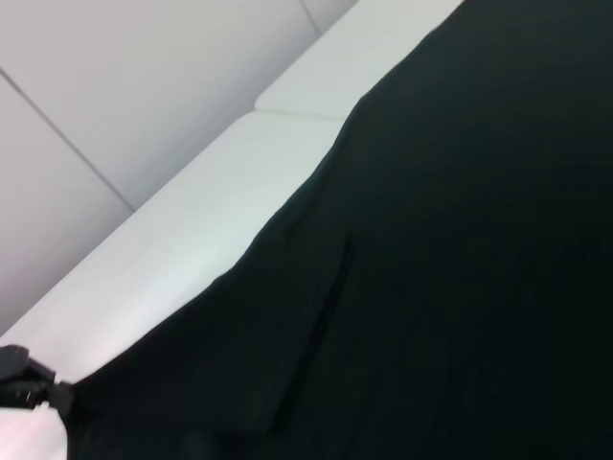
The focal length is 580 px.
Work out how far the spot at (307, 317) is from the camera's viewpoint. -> 42.5 cm
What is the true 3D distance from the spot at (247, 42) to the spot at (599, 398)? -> 70.3 cm
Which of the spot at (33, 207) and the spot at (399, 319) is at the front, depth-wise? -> The spot at (399, 319)
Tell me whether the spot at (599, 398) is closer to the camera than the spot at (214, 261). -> Yes
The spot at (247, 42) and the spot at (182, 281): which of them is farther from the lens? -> The spot at (247, 42)
